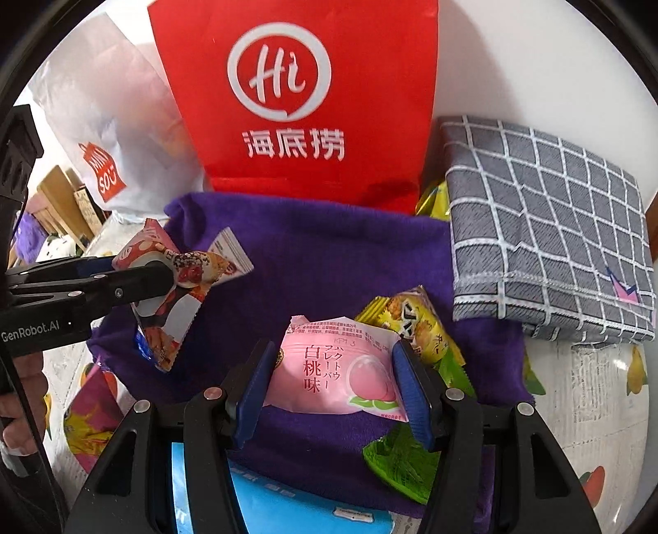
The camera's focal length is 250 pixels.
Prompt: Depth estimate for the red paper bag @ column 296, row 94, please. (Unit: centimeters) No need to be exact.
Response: 15

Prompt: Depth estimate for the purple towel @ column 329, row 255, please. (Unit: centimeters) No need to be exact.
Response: 22

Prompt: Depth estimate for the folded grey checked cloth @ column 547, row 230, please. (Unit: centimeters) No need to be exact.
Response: 16

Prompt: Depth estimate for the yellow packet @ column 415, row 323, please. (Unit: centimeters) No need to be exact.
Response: 14

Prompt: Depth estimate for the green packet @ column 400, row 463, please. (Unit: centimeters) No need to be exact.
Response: 10

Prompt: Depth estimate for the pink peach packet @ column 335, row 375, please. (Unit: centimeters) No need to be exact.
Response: 10

